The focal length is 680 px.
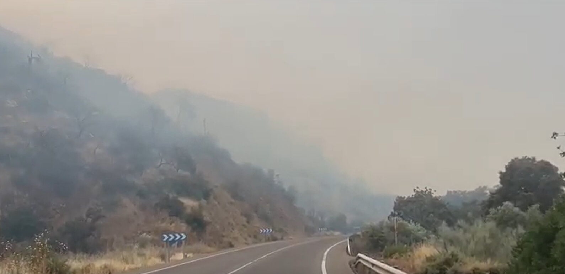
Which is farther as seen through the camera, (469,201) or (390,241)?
(469,201)

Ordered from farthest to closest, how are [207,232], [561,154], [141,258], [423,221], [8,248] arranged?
1. [207,232]
2. [423,221]
3. [141,258]
4. [8,248]
5. [561,154]

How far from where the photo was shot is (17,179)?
78.4 metres

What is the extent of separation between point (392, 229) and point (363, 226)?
10831 mm

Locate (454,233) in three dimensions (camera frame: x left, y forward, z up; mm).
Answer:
(-6613, 26203, -3688)

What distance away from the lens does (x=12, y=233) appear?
188ft

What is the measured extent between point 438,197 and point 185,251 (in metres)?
21.6

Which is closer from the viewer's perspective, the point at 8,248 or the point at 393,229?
the point at 8,248

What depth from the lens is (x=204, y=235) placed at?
63594 mm

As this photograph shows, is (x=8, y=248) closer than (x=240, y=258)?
Yes

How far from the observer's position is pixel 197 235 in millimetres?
62906

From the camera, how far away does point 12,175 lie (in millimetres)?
79812

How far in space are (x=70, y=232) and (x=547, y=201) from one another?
3862 centimetres

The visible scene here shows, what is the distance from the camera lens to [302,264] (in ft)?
88.9

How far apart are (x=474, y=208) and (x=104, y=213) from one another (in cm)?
3499

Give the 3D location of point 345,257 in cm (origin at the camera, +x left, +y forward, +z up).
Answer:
(-303, 3291, -578)

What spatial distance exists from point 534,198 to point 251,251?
661 inches

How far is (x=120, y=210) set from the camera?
6844 centimetres

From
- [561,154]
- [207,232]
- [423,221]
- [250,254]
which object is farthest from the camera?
[207,232]

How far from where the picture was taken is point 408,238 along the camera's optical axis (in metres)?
34.4

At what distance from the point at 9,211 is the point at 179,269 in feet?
141

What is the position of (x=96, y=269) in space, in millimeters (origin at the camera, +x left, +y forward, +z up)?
(6629, 24312, -4725)

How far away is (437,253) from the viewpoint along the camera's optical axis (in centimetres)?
1950
